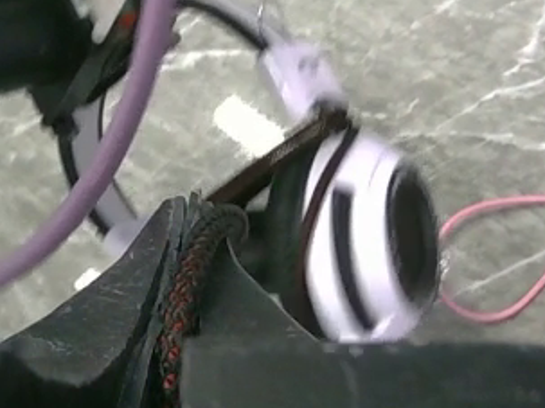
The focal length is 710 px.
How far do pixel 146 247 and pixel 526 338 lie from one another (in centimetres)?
38.2

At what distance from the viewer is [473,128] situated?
48.9 centimetres

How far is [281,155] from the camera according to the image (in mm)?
304

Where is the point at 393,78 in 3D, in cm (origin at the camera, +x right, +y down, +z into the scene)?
(8.7, -9.2, 51.4)

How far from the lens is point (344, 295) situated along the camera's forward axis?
0.294 metres

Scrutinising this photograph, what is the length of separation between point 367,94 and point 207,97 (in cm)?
12.4

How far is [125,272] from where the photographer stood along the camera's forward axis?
0.101 metres

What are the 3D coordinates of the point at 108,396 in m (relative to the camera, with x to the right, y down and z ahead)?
(-0.010, 0.012, 0.046)

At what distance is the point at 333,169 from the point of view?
30.2 cm

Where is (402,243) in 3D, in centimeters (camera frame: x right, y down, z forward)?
(5.4, 1.6, 30.7)

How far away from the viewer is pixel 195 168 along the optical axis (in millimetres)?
534

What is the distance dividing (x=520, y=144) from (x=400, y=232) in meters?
0.211

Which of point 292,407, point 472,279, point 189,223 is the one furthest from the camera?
point 472,279

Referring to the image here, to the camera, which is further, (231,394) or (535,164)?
(535,164)

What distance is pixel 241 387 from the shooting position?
33 millimetres

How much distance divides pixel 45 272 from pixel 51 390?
1.724 feet

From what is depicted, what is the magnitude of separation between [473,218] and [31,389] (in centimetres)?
45.7

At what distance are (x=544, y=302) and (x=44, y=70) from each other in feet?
1.071

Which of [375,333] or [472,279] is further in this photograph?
[472,279]

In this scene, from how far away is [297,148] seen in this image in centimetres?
30.4

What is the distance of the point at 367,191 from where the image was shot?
0.984 ft

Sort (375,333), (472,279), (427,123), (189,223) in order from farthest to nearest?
(427,123) > (472,279) > (375,333) > (189,223)
